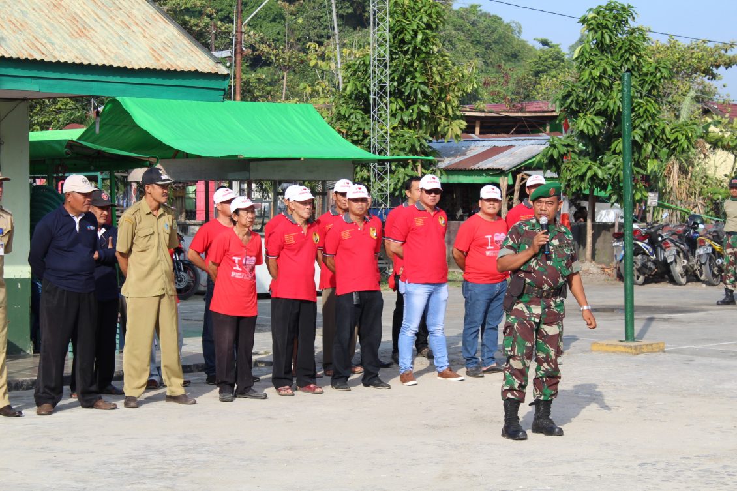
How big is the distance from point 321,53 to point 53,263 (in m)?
53.8

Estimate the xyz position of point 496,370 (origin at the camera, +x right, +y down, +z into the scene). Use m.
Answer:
(1.27, 1.24, 10.23)

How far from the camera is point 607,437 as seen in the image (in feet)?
23.7

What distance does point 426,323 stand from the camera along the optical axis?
983 cm

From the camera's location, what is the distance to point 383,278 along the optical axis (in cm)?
2178

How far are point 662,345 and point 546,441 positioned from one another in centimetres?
485

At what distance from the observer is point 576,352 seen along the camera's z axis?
11.4 meters

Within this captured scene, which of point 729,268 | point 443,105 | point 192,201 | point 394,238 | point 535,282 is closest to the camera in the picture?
point 535,282

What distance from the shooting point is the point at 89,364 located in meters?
8.49

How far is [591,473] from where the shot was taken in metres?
6.15

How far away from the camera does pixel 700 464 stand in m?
6.37

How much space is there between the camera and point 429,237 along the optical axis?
32.1 feet

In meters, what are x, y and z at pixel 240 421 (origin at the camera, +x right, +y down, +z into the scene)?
(-0.98, 1.35, 7.92)

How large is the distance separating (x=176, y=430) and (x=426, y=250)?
3.18 meters

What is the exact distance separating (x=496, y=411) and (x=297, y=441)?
1.86m

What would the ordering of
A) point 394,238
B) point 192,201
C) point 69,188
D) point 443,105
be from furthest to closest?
point 192,201
point 443,105
point 394,238
point 69,188

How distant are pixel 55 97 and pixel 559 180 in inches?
570

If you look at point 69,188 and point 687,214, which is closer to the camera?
point 69,188

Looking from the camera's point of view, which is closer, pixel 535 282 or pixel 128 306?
pixel 535 282

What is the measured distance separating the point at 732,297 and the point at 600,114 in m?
6.77

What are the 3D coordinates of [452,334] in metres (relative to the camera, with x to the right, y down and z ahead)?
(1.09, 1.15, 13.48)

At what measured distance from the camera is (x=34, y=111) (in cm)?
3047

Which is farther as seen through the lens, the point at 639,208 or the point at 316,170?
the point at 639,208
